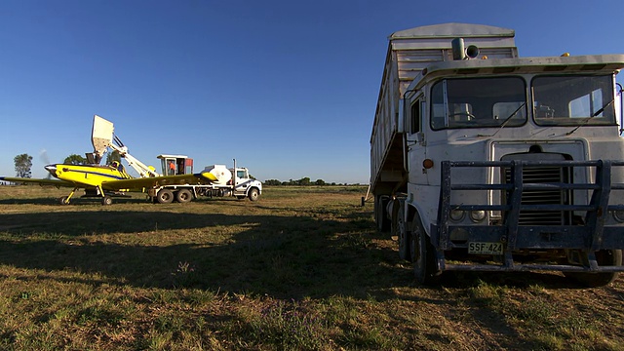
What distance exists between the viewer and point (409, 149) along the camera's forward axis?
5.04 meters

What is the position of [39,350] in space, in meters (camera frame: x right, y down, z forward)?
(-2.41, 1.55, 2.68)

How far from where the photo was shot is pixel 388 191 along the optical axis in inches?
349

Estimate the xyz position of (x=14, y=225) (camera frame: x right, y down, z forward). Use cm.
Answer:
(-990, 167, 1005)

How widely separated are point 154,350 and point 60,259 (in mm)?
4579

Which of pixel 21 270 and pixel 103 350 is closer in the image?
pixel 103 350

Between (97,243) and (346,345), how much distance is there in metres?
7.06

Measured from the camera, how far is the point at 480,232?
335 cm

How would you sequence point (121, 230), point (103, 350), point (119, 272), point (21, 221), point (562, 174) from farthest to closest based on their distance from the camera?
1. point (21, 221)
2. point (121, 230)
3. point (119, 272)
4. point (562, 174)
5. point (103, 350)

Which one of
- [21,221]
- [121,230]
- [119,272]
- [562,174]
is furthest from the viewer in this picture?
[21,221]

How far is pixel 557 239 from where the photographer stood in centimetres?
327

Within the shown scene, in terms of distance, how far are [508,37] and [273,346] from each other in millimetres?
6519

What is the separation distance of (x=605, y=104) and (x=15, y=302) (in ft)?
25.2

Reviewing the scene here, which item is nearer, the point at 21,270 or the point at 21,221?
the point at 21,270

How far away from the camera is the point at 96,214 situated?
12984 millimetres

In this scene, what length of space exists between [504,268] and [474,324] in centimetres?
68

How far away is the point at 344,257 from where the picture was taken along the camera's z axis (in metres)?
6.04

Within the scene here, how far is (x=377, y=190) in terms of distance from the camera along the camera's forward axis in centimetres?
934

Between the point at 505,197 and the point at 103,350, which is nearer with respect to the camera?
the point at 103,350

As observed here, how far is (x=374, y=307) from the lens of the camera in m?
3.57

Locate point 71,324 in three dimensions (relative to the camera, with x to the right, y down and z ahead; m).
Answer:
(-2.53, 1.56, 3.18)

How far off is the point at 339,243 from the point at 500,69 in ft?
16.5

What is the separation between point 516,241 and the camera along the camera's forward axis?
10.8 ft
